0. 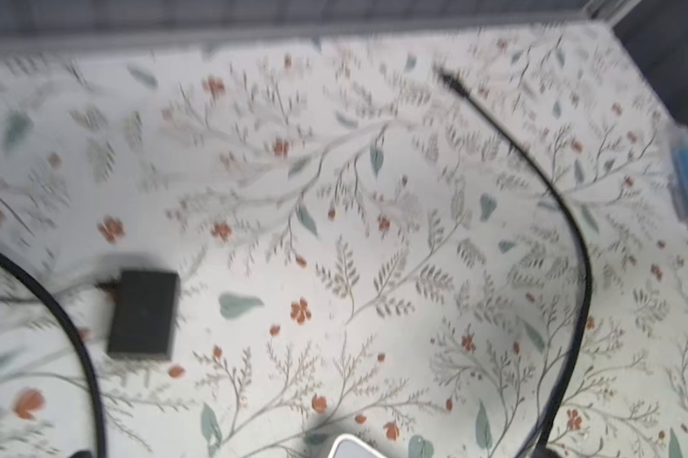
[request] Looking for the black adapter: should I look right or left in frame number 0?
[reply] left
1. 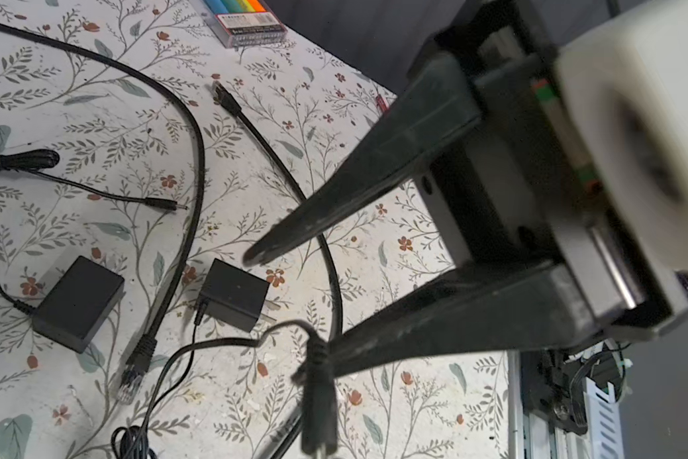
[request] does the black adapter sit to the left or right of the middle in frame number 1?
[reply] left
